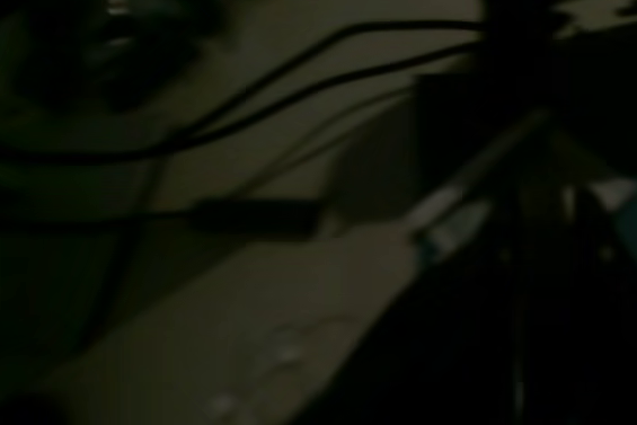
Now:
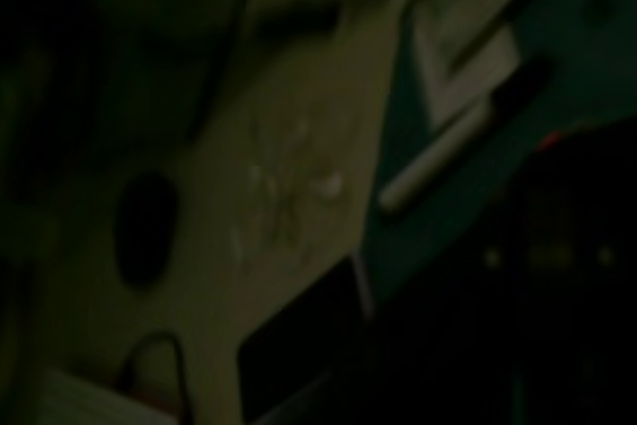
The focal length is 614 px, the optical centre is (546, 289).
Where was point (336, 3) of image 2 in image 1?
[309, 205]
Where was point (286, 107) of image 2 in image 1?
[252, 322]
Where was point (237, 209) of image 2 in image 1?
out of view
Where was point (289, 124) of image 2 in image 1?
[260, 343]
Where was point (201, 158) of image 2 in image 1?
[103, 371]
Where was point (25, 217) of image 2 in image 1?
out of view
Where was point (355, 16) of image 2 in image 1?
[346, 227]
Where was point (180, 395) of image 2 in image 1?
out of view
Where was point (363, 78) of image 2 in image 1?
[372, 301]
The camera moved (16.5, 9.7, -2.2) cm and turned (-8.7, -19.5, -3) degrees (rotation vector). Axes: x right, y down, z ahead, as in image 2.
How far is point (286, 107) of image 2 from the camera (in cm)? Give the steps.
Match in image 1: (252, 322)
Lens distortion: small
With the camera's turn undone = (252, 322) rotated by (8.7, 19.5, 3) degrees = (481, 220)
Shift in x = 481 - 286 = 195 px
Pixels from centre = 481 - 546 = -65 px
Depth = (focal length * move right - pixels from centre * move ahead) / shift = (614 * 16.5 - (-65) * (-2.2)) / 195 = (10131 - 143) / 195 = 9988 / 195 = 51.2 cm
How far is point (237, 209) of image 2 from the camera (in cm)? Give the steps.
Match in image 1: out of view, so can't triangulate
Depth ~ 52.1 cm
